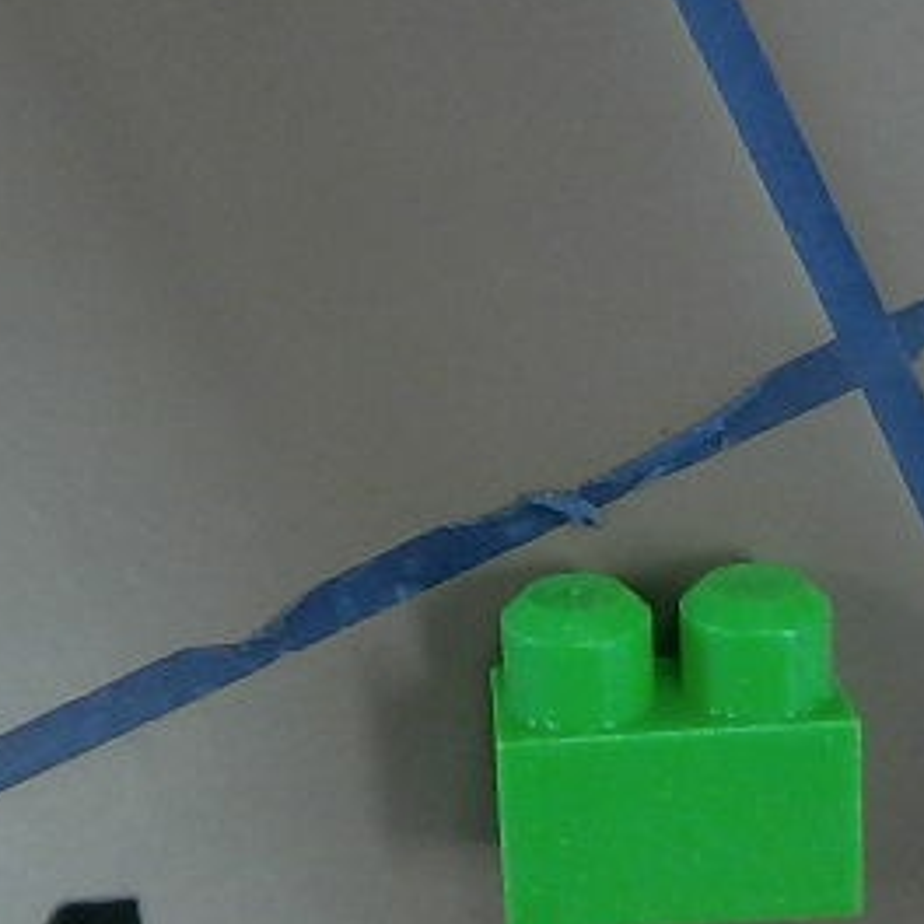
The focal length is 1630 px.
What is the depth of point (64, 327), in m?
0.290
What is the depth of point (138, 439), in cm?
29.5
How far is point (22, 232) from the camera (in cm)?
28.5
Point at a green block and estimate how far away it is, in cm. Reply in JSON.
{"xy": [670, 789], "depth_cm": 27.8}
